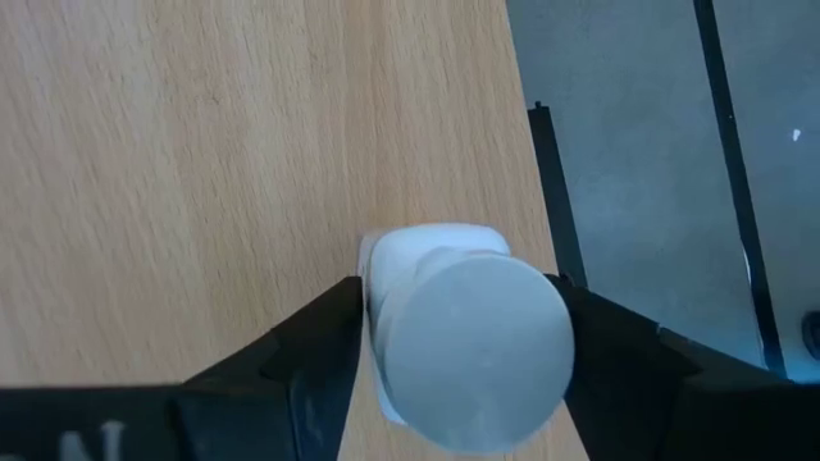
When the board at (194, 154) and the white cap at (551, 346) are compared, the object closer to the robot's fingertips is the white cap.
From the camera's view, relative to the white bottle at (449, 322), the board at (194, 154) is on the left.
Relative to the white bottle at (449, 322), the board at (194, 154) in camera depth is farther.
